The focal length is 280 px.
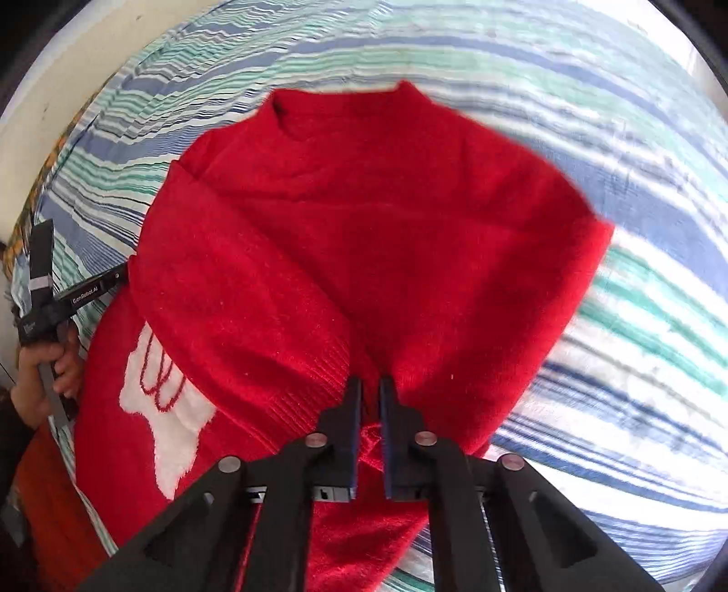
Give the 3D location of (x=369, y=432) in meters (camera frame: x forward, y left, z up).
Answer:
(0.098, -0.001, -0.045)

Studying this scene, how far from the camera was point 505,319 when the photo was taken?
101mm

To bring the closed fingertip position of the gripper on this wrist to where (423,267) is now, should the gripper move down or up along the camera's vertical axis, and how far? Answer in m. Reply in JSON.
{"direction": "up", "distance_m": 0.056}

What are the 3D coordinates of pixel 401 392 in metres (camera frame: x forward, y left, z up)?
(0.108, -0.014, -0.031)

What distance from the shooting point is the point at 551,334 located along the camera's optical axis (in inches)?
3.64

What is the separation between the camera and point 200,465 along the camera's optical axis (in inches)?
4.86

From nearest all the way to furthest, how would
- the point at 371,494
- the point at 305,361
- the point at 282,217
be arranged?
the point at 371,494 < the point at 305,361 < the point at 282,217

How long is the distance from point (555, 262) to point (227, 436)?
173 mm

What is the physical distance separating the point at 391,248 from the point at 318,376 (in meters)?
0.064

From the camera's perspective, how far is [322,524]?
0.092 meters

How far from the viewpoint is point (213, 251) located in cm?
14.6

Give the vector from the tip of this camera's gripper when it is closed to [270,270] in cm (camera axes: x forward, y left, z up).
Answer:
(0.1, 4.9, 5.8)

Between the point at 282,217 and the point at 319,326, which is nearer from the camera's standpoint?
the point at 319,326

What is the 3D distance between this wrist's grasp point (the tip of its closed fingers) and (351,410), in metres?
0.044

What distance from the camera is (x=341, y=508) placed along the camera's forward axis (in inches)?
3.71

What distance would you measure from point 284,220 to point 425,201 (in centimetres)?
7.4

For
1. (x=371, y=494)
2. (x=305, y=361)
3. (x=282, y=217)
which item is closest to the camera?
(x=371, y=494)

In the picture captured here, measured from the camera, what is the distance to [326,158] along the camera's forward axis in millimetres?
149

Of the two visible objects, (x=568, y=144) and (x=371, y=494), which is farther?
(x=568, y=144)

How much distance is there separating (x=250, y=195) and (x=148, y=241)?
113mm

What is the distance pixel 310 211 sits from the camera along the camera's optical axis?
13.9 cm

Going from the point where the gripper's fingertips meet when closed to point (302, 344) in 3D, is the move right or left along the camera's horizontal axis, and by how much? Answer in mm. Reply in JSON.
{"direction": "left", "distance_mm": 29}

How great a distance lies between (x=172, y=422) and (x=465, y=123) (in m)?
0.249

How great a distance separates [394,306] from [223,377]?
91 millimetres

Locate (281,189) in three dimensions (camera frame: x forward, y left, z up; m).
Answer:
(0.151, 0.051, 0.074)

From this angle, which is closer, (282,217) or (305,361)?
(305,361)

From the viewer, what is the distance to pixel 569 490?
8.6 cm
